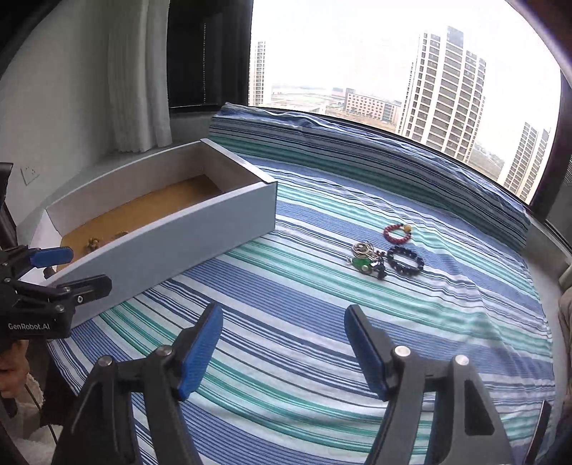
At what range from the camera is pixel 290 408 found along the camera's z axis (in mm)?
195

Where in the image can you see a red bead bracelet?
[397, 231]

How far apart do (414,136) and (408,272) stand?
0.537 m

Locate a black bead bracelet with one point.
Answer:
(405, 260)

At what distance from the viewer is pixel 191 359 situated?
73 mm

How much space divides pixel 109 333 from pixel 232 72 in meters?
0.902

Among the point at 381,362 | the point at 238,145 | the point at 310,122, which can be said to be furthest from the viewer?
the point at 238,145

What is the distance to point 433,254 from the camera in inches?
15.15

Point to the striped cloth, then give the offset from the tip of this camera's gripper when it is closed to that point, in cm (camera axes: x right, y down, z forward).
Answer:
(321, 322), offset (5.0, 6.4, 15.0)

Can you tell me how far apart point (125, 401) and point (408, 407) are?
102mm

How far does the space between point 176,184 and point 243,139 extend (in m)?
0.280

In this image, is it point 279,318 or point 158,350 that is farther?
point 279,318

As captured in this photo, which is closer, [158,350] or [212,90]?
[158,350]

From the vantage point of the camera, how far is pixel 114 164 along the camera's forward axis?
0.678 metres

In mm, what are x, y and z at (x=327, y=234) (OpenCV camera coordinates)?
(82, -23, 406)

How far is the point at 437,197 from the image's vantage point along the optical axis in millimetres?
513

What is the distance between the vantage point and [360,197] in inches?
20.10

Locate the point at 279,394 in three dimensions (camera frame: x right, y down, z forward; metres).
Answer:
(-0.004, 0.166, 0.208)

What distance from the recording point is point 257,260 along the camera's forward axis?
0.350 m

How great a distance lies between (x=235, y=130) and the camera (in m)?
0.650

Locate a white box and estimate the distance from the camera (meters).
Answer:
[172,236], 0.267 meters
